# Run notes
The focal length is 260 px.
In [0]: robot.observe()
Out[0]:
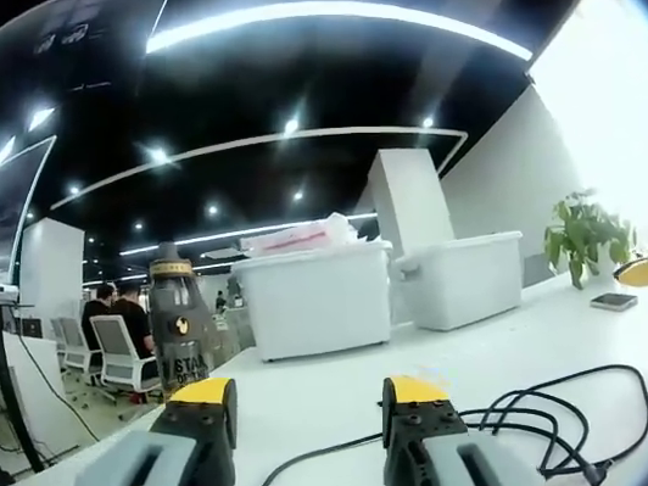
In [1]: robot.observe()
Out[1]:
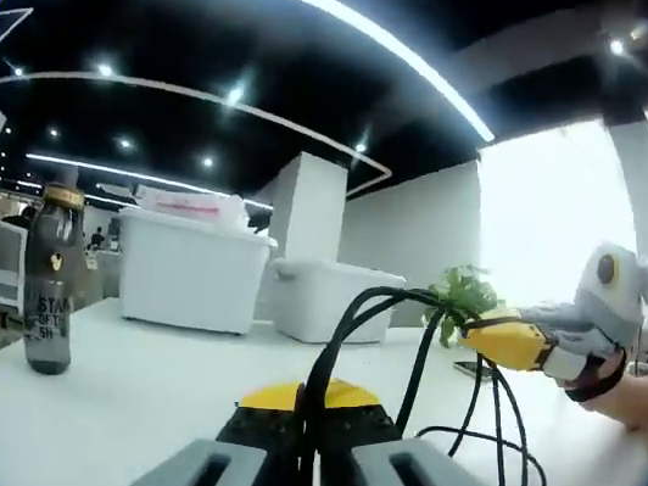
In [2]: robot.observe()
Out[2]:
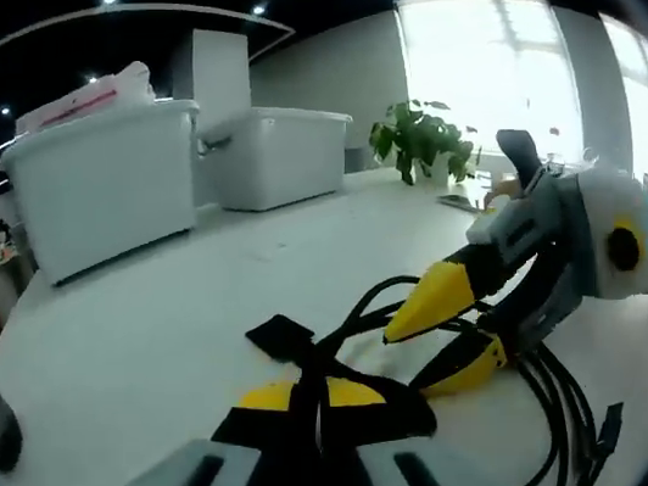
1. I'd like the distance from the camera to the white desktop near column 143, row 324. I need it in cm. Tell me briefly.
Looks like 19.0 cm.
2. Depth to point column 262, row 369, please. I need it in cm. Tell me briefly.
Maybe 14.6 cm.
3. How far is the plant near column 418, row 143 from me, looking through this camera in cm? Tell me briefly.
Roughly 79.2 cm.
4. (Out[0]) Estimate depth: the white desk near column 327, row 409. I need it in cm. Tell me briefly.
Around 28.4 cm.
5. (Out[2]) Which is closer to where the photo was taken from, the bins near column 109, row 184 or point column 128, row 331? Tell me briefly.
point column 128, row 331
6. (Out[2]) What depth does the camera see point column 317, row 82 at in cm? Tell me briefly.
Approximately 286.8 cm.
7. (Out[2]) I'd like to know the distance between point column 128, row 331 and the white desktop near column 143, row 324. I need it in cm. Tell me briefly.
1.7 cm
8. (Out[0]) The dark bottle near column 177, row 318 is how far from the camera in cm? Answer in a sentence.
I'd estimate 27.0 cm.
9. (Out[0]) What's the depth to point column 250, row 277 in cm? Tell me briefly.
Approximately 63.6 cm.
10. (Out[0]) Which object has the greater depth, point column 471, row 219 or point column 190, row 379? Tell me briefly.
Probably point column 471, row 219.
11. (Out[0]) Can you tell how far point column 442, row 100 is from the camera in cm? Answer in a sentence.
I'd estimate 246.0 cm.
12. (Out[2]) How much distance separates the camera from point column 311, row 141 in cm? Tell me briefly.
63.0 cm from the camera.
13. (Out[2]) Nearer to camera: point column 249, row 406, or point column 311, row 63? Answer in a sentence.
Point column 249, row 406 is in front.
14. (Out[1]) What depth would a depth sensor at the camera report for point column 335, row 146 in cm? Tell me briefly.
Roughly 303.7 cm from the viewpoint.
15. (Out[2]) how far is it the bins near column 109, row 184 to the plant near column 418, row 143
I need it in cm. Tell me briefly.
Approximately 87.1 cm.
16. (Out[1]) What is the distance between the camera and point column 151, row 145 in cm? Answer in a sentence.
The camera is 324.7 cm from point column 151, row 145.
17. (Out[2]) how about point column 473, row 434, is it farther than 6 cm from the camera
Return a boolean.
True
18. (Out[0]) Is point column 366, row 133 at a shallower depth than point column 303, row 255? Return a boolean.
False
